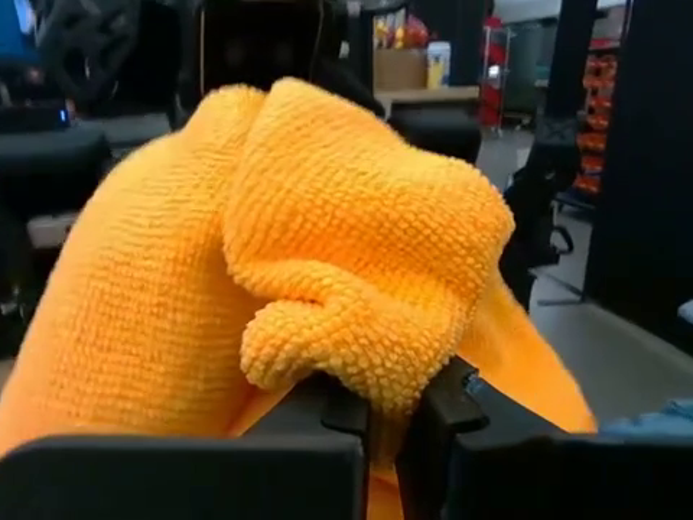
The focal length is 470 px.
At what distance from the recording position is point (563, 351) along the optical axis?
1848 millimetres

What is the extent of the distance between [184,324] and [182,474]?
2.20 inches

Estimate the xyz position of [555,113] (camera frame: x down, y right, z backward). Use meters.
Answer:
(-0.171, 0.243, -0.552)

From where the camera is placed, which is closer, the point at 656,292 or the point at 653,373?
the point at 653,373

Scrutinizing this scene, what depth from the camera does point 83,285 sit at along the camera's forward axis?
91 millimetres

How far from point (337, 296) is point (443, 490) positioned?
0.107ft

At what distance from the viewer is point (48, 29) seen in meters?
0.237

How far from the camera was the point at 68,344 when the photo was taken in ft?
0.293

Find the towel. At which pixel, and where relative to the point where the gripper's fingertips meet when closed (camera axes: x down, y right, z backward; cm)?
(373, 367), offset (-0.4, -0.3, 3.7)

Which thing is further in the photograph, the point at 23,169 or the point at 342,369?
the point at 23,169

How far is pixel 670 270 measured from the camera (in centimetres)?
190.4

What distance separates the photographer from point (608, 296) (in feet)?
7.192

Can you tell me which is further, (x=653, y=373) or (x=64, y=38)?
(x=653, y=373)

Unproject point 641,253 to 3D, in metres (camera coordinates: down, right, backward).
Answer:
(-0.027, 1.261, -2.025)

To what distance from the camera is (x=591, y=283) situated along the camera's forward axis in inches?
90.32

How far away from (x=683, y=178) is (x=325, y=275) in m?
2.217

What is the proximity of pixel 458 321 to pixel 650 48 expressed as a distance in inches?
93.43

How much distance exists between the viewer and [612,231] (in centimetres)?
216.2
